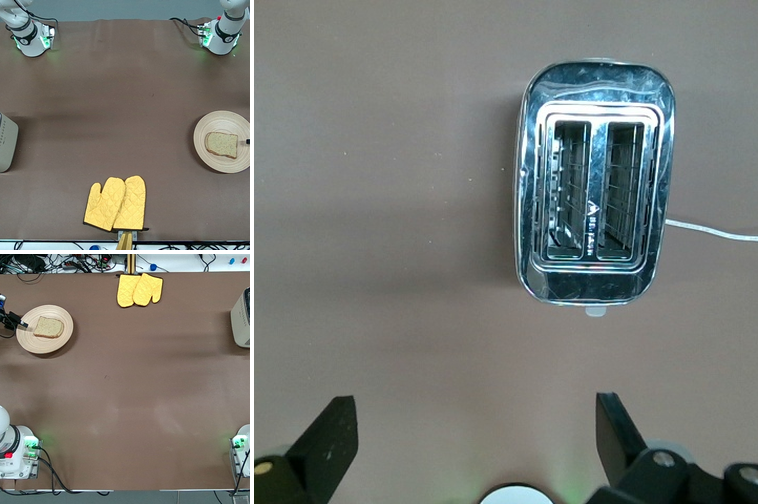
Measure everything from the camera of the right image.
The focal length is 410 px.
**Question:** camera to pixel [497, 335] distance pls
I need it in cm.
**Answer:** Looks like 64.1 cm.

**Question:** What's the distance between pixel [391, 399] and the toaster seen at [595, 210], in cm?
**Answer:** ~47.6 cm

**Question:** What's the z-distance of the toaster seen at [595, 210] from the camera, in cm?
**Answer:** I'd say 41.2 cm.

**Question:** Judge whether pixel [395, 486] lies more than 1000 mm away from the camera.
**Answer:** No

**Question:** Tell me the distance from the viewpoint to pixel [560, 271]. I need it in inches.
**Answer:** Somewhere near 16.7 in.

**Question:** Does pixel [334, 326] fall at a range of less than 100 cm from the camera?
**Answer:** Yes

